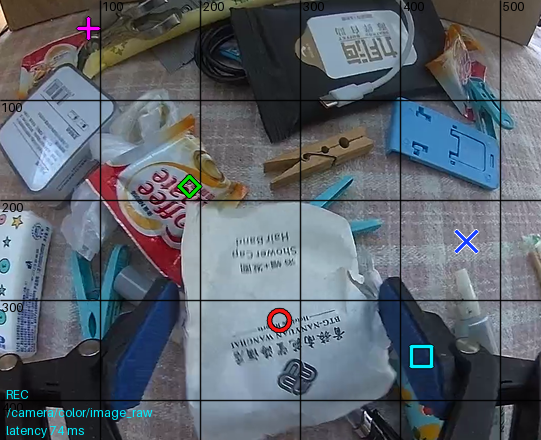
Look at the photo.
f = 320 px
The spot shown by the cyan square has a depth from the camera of 7.4 centimetres.
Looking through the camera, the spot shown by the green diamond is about 13.8 centimetres away.
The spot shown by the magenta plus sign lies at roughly 19.5 centimetres from the camera.
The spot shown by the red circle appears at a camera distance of 10.3 centimetres.
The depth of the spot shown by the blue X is 15.1 centimetres.
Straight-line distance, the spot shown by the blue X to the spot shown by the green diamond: 14.6 centimetres.
